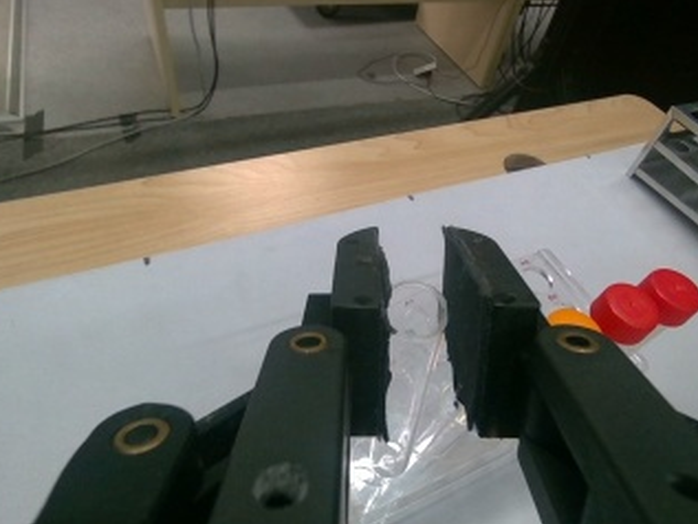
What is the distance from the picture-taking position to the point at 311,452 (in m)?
0.053

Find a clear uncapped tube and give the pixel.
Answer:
(415, 313)

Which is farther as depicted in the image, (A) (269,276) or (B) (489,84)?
(B) (489,84)

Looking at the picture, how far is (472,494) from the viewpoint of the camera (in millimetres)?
243

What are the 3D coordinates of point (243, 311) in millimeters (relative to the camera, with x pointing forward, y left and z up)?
(297, 65, -31)

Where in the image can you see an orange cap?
(571, 322)

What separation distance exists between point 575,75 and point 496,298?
1.577 metres

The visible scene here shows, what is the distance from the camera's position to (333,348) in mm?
71

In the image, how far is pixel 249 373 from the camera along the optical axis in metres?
0.272

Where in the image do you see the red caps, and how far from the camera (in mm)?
[648, 307], 168 mm

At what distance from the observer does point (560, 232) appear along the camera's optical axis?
14.88 inches

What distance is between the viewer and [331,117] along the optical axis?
5.391 ft

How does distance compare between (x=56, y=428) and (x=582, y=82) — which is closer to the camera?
(x=56, y=428)

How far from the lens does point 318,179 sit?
16.34 inches

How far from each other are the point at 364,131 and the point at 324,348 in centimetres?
161.0

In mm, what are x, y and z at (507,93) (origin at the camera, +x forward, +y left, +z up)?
(1515, -509, 540)

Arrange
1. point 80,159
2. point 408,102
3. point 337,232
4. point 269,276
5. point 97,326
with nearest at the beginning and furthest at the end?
point 97,326
point 269,276
point 337,232
point 80,159
point 408,102

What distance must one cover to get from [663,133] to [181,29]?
1941 mm

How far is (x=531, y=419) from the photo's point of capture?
0.247 ft

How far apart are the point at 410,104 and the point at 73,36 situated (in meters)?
1.271
